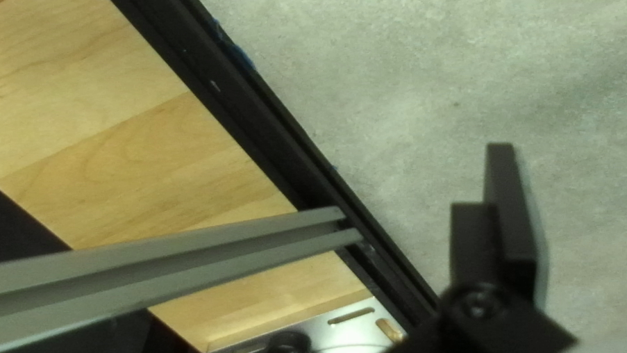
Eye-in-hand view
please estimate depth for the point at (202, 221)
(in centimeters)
40.2cm

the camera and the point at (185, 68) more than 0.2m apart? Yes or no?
yes

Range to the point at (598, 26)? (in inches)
11.7in

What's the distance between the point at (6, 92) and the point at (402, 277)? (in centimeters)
21.1cm

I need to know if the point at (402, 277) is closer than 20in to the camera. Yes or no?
yes

